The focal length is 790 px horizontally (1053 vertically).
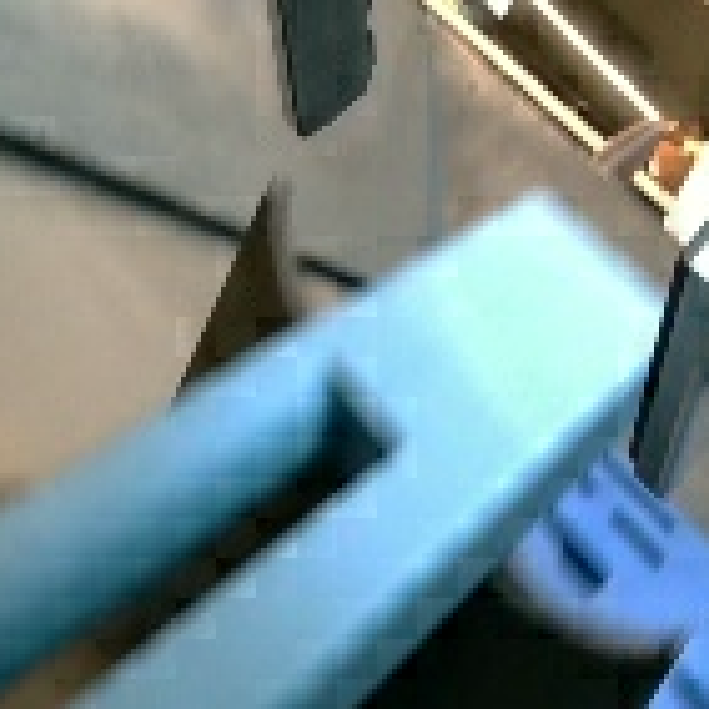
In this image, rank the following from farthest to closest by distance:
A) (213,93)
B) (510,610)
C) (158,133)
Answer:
(213,93), (158,133), (510,610)

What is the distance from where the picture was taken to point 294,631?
4.61 inches

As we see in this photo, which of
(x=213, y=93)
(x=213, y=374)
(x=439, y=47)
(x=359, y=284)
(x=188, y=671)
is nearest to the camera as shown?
(x=188, y=671)

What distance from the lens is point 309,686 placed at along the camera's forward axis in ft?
0.375

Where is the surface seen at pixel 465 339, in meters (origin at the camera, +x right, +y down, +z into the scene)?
(0.023, -0.002, 0.160)

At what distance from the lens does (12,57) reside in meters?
0.332

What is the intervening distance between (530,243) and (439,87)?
51.1 cm

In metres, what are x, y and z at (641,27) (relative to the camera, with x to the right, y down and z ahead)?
(0.972, -0.834, 2.597)

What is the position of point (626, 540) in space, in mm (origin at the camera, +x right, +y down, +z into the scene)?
(99, 51, 276)

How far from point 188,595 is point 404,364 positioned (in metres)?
0.067

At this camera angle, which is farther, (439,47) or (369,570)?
(439,47)

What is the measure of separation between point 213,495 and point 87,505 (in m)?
0.020

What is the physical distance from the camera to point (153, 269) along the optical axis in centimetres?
33.8

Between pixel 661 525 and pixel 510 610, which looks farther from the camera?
pixel 661 525

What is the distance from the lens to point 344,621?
119mm

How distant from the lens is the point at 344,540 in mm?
128

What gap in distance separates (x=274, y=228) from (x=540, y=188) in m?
0.466

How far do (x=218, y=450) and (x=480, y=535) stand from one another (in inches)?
1.83

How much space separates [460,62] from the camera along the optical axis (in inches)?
26.24

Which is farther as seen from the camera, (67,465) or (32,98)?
(32,98)

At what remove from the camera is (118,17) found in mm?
381

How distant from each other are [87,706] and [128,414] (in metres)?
0.143

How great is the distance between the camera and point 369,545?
127 mm
